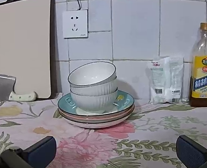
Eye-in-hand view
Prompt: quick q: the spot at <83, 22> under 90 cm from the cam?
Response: Yes

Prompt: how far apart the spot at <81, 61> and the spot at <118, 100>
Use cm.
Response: I'd say 21.4 cm.

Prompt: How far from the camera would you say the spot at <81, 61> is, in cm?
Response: 67.7 cm or so.

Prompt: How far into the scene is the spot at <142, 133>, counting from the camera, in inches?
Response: The camera is 17.4 in from the spot at <142, 133>.

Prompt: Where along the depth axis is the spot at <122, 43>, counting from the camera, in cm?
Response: Around 63.3 cm.

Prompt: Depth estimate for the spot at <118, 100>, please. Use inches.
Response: That's 21.4 in.

